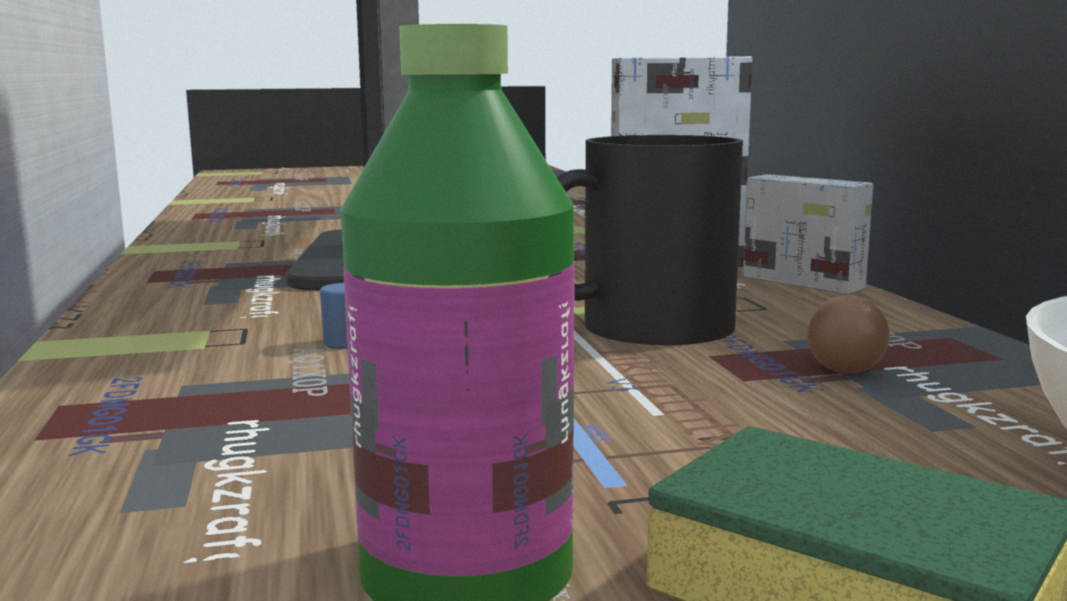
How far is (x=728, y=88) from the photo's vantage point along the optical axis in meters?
0.739

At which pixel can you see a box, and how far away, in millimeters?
[808,232], 688 millimeters

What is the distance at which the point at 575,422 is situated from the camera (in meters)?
0.435

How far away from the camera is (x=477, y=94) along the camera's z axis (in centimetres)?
26.5

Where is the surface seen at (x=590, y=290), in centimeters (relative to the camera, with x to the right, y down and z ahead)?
(3.3, -0.6, 56.9)

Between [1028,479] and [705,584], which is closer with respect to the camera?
[705,584]

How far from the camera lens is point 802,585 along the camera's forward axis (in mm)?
261

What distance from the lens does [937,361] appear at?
1.709 ft

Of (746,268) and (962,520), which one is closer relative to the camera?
(962,520)

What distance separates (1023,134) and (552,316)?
92.7cm

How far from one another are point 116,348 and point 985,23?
3.128ft

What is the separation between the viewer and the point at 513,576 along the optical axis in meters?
0.279

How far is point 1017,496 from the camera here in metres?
0.280

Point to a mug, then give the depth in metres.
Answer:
(660, 237), 0.541 metres

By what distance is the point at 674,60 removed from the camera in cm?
73.3

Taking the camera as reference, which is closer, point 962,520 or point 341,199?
point 962,520

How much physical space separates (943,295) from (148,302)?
90.5 cm

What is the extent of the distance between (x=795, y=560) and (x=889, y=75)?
1.120 m

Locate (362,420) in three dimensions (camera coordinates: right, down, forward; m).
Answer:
(-0.049, 0.034, 0.278)
